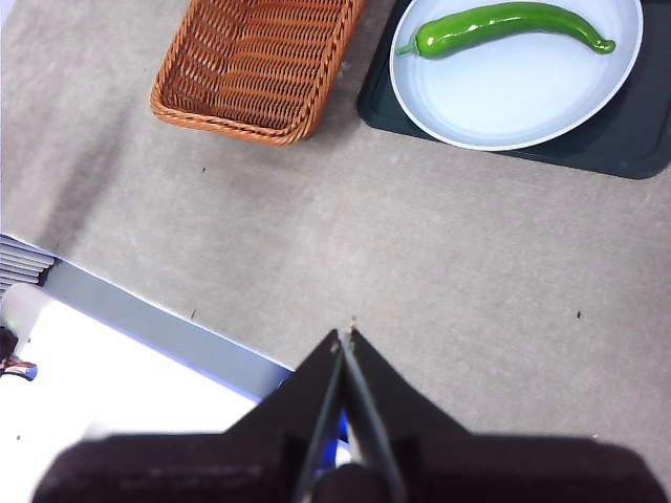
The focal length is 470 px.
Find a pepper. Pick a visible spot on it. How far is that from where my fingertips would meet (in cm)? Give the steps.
Where the fingertips would meet: at (343, 341), depth ≈ 13.4 cm
Pepper: at (451, 34), depth ≈ 41.4 cm
Ahead = object depth − fingertip depth = 41.4 − 13.4 = 28.0 cm
Right of the fingertips ≈ 9.4 cm
Down from the fingertips ≈ -21.4 cm
Distance = √(ahead² + right² + down²) = √(28.0² + 9.4² + (-21.4)²) = 36.5 cm
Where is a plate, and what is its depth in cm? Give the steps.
Pixel: (509, 93)
Edge pixels: (391, 75), (627, 75)
Apparent span = 627 − 391 = 236 px
Real span ≈ 18.8 cm
Depth = focal length × real span / apparent span = 470 × 18.8 / 236 = 37.4 cm
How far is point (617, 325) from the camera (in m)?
0.345
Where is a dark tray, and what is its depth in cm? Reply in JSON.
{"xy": [625, 140], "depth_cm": 37.2}
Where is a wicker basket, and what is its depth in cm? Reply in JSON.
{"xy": [247, 72], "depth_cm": 52.1}
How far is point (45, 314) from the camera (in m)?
0.556
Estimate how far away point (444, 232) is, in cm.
40.9
